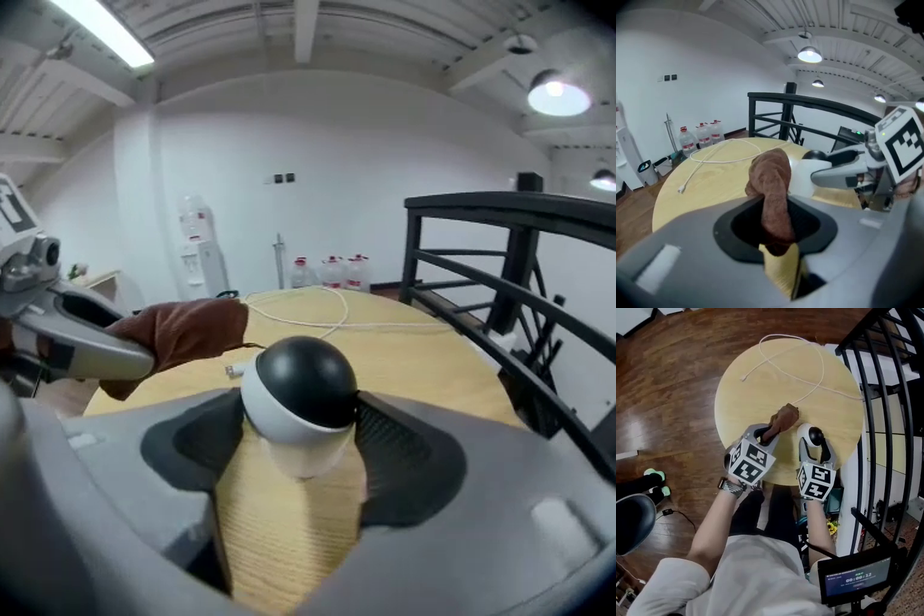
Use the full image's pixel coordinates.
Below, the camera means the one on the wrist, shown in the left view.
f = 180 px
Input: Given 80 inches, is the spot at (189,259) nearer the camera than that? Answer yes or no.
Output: yes
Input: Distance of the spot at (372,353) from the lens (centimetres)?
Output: 24.5 centimetres from the camera.
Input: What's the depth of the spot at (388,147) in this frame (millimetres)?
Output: The depth is 1411 millimetres.
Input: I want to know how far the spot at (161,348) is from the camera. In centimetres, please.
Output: About 10.9 centimetres.
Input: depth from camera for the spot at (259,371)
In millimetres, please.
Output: Close to 85 millimetres.
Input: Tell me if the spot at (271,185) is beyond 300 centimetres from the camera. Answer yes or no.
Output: no
